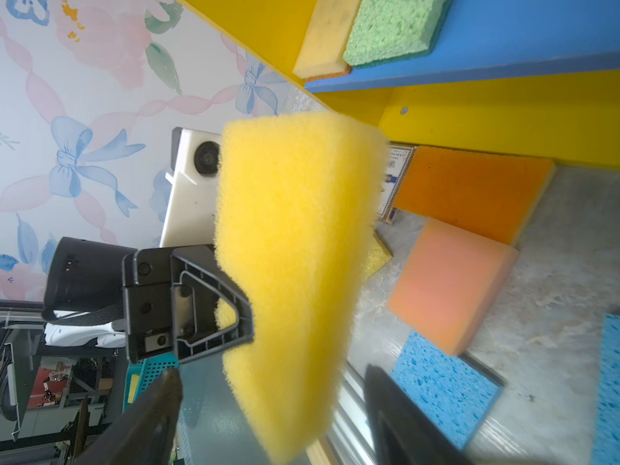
Distance, the spot at <186, 99> to the spot at <73, 185>? I need it in centimetres. Number only.
Answer: 27.8
What depth would a depth sensor at the camera report for the spot at <73, 185>? I need it in centimetres. Number only.
Answer: 45.0
dist the spot at <434, 418> to the spot at <86, 115>? I need it in centimetres. Number only.
Answer: 65.9
Tell me which of the spot at <86, 115> and the spot at <279, 208> is more distant from the lens.
Answer: spot at <86, 115>
The spot at <186, 99> and the spot at <498, 29>: which of them is farther from the lens?
Answer: spot at <186, 99>
Can you tell how far the spot at <181, 89> is from the camera? I need it in centimetres. Number only.
Answer: 50.6
What's the z-distance of the spot at <434, 418> from the camera? I need it in centimetres. Number only.
Answer: 25.9
